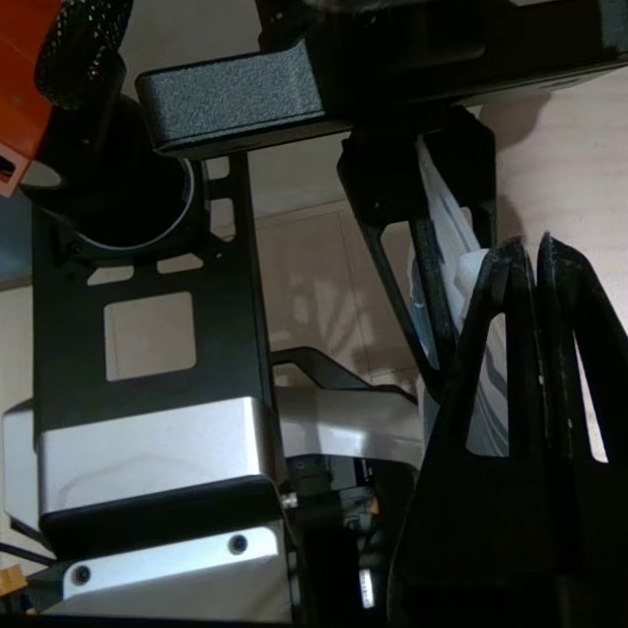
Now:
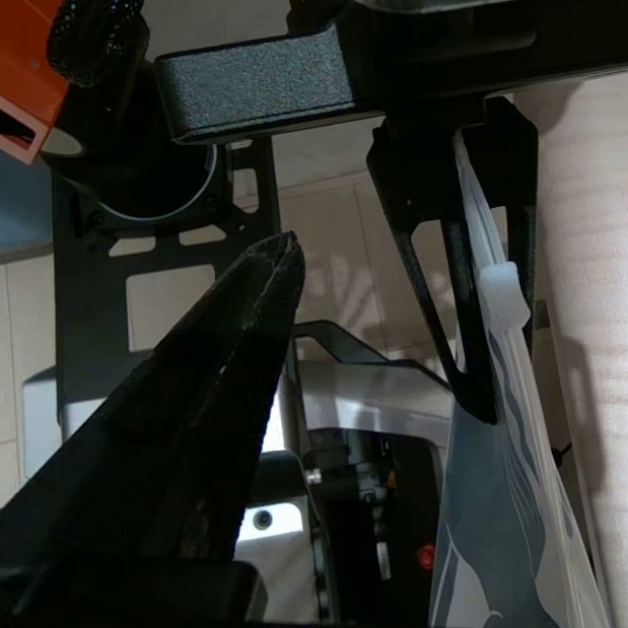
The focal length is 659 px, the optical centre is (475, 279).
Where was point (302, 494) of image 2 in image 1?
[278, 518]
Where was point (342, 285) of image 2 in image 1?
[327, 311]
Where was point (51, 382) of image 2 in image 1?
[28, 412]
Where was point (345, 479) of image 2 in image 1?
[328, 506]
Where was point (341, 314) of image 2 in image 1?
[327, 340]
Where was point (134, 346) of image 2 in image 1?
[112, 375]
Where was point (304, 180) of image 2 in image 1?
[289, 207]
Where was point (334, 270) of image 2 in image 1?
[318, 296]
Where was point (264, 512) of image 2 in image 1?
[239, 537]
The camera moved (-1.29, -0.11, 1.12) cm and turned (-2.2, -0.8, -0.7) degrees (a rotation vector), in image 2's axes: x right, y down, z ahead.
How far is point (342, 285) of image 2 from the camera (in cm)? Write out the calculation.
In image 1: (327, 311)
Lens distortion: small
Corrected for the turn = (327, 311) rotated by (2.2, 0.8, 0.7) degrees = (337, 284)
Parallax in x = 337 − 342 = -5 px, too small to triangulate
Estimated depth ≈ 110.9 cm
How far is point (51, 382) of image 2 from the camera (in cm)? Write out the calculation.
In image 1: (28, 412)
Lens distortion: small
Corrected for the turn = (28, 412) rotated by (2.2, 0.8, 0.7) degrees = (43, 379)
Parallax in x = 43 − 51 = -8 px, too small to triangulate
Estimated depth ≈ 80.4 cm
